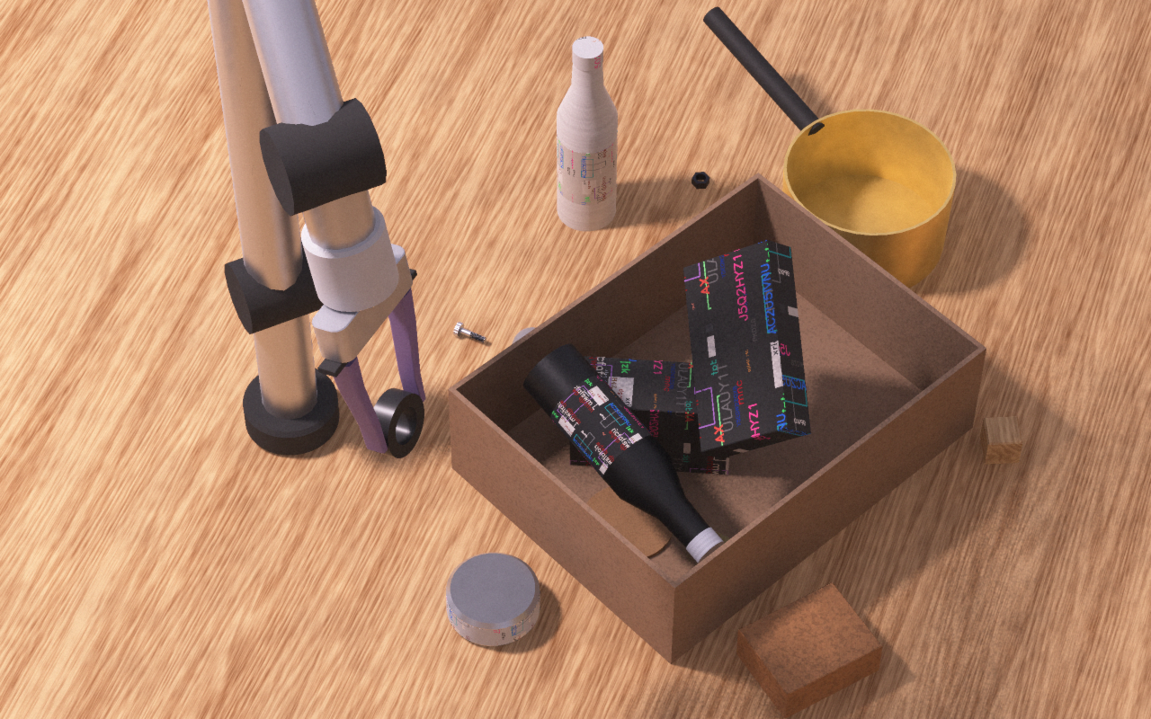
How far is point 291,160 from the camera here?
2.155 meters

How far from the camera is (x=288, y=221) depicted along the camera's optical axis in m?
2.569

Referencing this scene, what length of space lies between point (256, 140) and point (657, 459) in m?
0.463

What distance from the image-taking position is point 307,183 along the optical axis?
216.2cm

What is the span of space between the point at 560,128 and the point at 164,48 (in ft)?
1.669

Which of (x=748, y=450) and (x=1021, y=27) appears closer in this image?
(x=748, y=450)

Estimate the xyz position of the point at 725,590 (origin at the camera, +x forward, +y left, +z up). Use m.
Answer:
(2.625, -0.134, -0.207)

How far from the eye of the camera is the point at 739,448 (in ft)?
8.750

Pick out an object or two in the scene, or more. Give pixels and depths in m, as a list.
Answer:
- pot (861, 171): 3.008 m
- nut (700, 176): 3.009 m

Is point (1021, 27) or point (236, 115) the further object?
point (1021, 27)

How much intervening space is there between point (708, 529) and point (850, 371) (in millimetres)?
309

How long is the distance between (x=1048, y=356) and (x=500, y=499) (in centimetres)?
56.5

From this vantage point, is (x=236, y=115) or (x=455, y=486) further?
(x=455, y=486)

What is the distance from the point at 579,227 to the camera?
2.964 metres

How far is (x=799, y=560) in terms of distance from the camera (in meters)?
2.704

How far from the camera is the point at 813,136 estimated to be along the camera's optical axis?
9.658 feet

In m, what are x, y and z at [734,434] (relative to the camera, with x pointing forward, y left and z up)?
(2.645, -0.143, -0.068)

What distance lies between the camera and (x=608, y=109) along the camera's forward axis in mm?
2857
